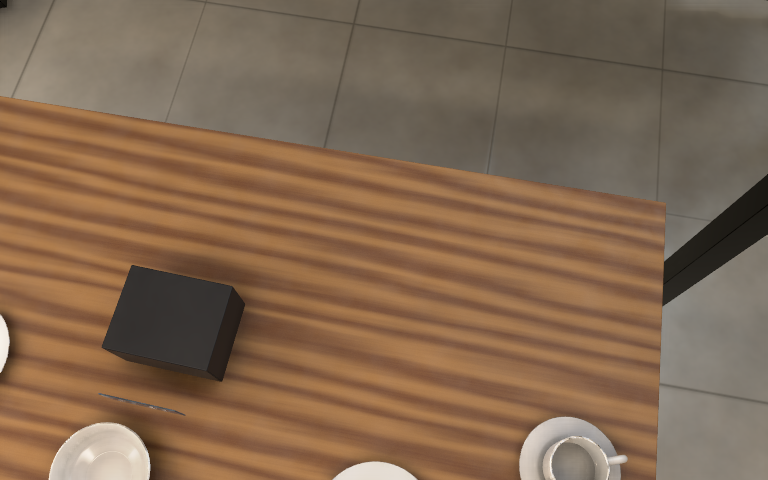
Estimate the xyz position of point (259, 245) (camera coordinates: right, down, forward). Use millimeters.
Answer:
(-209, 9, 1143)

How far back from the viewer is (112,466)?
1012 mm

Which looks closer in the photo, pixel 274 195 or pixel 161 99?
pixel 274 195

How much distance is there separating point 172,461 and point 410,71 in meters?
1.488

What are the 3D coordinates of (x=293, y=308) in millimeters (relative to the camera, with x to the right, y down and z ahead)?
(-147, 111, 1104)

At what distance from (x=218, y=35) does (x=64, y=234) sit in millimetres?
1247

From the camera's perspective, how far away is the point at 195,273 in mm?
1125

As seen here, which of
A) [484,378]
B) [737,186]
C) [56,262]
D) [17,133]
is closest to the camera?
[484,378]

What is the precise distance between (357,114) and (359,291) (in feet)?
3.606

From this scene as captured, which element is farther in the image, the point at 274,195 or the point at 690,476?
the point at 690,476

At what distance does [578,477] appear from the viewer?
39.42 inches

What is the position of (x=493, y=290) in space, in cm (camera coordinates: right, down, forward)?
(17.9, 8.3, 111.4)

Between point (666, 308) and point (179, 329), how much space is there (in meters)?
1.405

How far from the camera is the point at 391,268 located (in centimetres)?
112.8

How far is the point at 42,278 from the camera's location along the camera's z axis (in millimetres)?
1123

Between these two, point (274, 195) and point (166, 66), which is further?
point (166, 66)

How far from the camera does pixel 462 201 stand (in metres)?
1.171

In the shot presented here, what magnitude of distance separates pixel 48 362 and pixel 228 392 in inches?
11.50

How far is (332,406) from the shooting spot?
1049 mm

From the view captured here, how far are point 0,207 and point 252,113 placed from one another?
3.375ft

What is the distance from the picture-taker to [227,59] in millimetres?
2178

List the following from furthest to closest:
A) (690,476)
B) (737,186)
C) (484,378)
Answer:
(737,186), (690,476), (484,378)

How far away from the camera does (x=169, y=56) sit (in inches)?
85.92
